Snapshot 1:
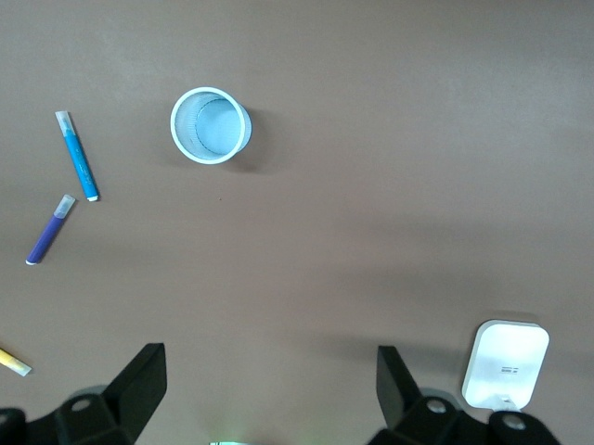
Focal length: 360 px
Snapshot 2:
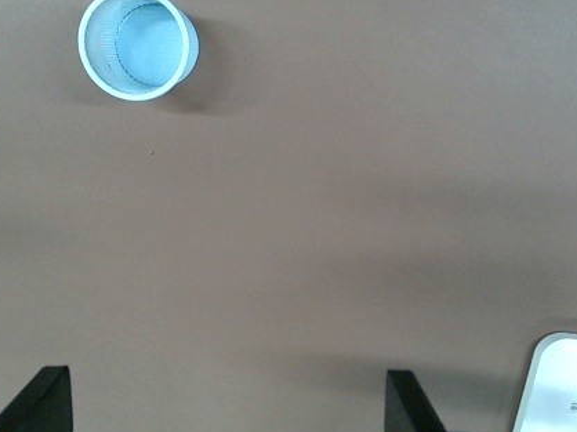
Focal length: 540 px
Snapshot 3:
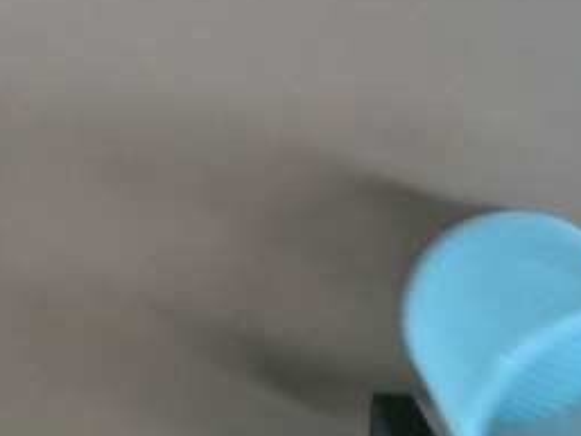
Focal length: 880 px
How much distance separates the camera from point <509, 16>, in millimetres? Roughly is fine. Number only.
311

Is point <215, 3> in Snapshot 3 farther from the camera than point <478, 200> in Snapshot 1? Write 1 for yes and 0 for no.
0

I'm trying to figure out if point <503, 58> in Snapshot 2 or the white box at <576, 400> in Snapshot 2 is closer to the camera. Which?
point <503, 58> in Snapshot 2

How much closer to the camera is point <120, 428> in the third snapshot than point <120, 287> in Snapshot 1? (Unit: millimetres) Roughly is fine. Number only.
238

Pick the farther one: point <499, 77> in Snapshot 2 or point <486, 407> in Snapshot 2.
point <486, 407> in Snapshot 2

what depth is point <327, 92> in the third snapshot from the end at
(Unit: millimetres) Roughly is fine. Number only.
514

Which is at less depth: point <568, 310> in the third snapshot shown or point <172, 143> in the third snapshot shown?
point <568, 310> in the third snapshot shown

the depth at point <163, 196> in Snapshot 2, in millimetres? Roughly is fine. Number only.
557

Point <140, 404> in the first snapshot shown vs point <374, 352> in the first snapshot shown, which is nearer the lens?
point <140, 404> in the first snapshot shown

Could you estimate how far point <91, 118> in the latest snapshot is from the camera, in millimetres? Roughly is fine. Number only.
310

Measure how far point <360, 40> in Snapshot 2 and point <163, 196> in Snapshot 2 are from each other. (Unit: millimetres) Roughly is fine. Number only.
256

